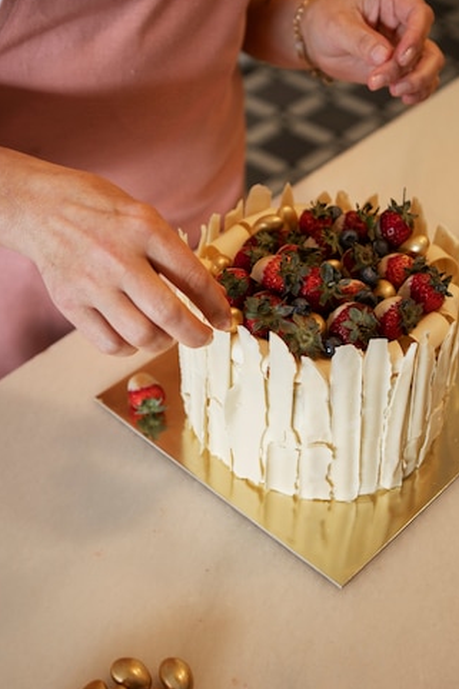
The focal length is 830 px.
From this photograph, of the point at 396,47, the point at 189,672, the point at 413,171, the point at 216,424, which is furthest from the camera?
the point at 413,171

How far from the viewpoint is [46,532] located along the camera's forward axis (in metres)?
0.79

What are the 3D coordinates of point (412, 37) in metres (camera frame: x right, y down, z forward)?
(0.21, -0.35, 0.96)

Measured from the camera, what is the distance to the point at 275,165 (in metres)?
2.66

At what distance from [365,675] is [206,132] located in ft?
2.44

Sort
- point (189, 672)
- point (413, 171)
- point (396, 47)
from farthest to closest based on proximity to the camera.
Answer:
point (413, 171), point (396, 47), point (189, 672)

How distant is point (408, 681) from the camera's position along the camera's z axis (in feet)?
2.19

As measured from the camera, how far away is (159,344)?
67 centimetres

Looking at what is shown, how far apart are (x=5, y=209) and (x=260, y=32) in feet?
2.15

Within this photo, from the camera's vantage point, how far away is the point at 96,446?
0.87m

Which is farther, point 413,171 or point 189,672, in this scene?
point 413,171

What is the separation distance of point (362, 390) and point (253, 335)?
0.11 metres

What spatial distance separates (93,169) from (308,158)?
1737 millimetres

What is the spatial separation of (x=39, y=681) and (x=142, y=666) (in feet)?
0.29

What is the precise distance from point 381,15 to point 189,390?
529 mm

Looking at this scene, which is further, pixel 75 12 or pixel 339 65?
pixel 339 65

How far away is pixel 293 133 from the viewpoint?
2.80 metres

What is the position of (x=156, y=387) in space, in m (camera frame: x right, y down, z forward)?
(-0.08, 0.05, 0.90)

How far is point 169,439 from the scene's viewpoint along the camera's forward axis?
0.87m

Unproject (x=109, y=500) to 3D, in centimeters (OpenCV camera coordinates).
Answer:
(-12, 15, 81)

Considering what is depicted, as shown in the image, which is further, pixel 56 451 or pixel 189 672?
pixel 56 451

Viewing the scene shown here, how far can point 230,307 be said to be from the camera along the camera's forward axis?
75cm

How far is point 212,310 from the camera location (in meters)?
0.68
